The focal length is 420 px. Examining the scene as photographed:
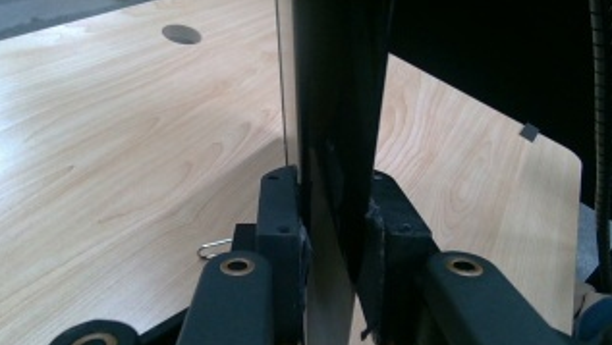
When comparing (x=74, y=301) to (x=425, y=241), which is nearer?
(x=425, y=241)

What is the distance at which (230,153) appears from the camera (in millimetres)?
395

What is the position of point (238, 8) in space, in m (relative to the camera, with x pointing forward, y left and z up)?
(0.628, 0.101, 0.242)

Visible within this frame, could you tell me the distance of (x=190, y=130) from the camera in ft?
1.318

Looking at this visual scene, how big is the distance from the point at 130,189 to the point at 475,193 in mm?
356

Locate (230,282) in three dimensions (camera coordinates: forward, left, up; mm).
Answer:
(69, 13, -19)

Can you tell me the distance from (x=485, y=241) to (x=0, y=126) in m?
0.449

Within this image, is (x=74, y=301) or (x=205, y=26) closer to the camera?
(x=74, y=301)

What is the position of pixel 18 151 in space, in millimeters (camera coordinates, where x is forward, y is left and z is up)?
(322, 230, 17)

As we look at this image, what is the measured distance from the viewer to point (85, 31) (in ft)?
1.546

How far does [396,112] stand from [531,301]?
0.268 meters

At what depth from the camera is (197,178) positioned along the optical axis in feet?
1.177

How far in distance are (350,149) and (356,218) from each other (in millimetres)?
15

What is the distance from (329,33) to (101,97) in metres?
0.388

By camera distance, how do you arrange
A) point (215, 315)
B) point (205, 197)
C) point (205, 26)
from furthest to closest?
1. point (205, 26)
2. point (205, 197)
3. point (215, 315)

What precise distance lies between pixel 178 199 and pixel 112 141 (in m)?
0.085

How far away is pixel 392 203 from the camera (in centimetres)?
9.2

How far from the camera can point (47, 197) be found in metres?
0.299

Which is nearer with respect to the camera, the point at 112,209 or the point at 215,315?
the point at 215,315

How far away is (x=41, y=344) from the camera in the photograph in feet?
0.745

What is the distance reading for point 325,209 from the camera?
0.088 metres

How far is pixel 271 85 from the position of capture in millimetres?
501

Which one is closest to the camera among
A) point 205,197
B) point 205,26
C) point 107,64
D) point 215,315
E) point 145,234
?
point 215,315
